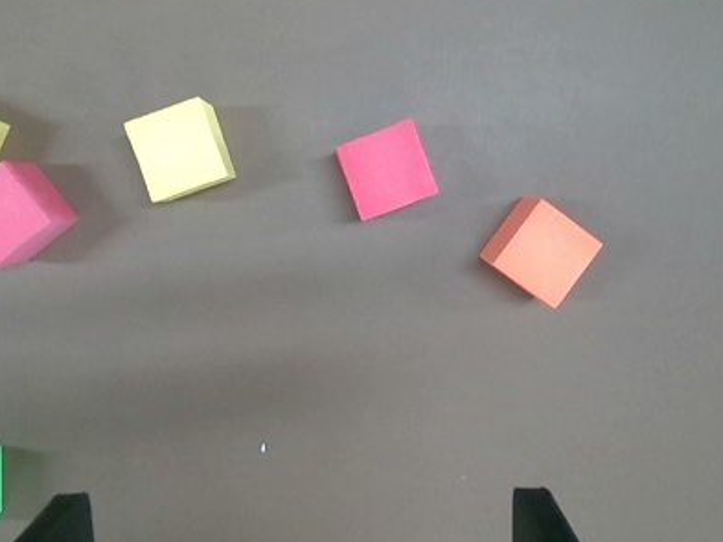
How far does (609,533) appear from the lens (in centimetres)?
62.7

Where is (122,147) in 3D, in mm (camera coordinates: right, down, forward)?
(-198, -102, 583)

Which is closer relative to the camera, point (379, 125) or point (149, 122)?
point (149, 122)

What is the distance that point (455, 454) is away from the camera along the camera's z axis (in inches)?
24.27

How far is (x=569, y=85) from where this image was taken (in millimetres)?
581

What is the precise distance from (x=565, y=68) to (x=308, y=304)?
288 millimetres

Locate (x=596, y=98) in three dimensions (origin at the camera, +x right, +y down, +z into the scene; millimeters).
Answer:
(194, -143, 583)

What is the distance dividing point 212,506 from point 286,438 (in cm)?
8.8

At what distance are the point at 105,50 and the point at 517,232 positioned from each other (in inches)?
14.27

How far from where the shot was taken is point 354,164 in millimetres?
528

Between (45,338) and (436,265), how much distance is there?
0.337 meters

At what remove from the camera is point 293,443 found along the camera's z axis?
613 mm

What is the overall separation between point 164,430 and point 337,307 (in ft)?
0.597

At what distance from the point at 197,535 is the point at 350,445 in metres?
0.155

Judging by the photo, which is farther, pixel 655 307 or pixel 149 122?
pixel 655 307

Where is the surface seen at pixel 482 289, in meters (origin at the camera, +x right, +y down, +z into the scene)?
(0.101, 0.015, 0.601)

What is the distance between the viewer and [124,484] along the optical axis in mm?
614

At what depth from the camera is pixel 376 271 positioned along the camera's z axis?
597 millimetres

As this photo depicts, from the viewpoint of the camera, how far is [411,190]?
0.529 m

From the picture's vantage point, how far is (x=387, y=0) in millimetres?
571

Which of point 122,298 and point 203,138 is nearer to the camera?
point 203,138
